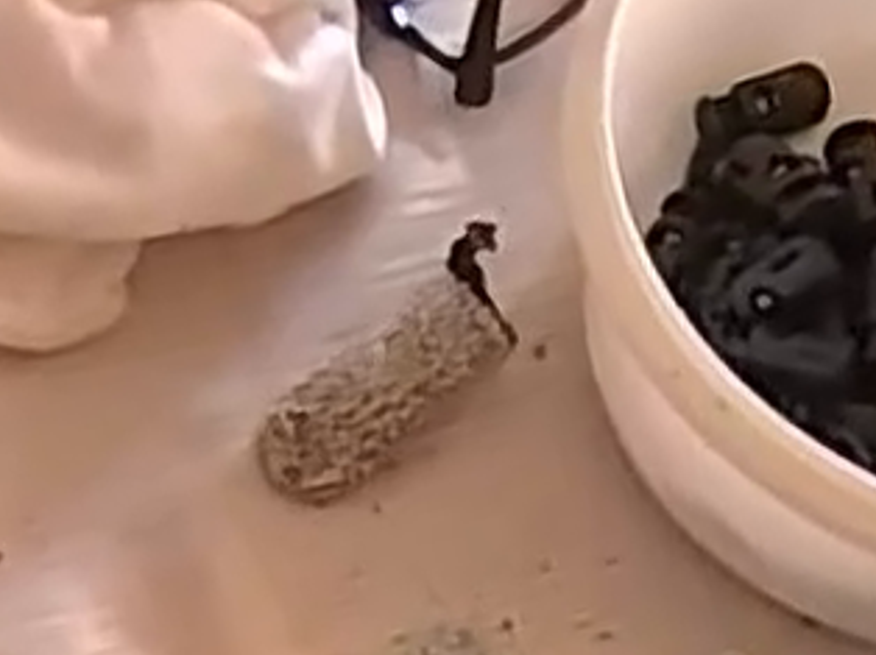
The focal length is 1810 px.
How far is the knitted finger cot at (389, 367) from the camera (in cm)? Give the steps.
Endpoints: (258, 465), (498, 240)
Physical size ≈ 6.6 cm
Apparent size = √((498 - 258)² + (465 - 240)²) = 329 px
Depth = focal length · physical size / apparent size = 1810 · 6.6 / 329 = 36.3 cm
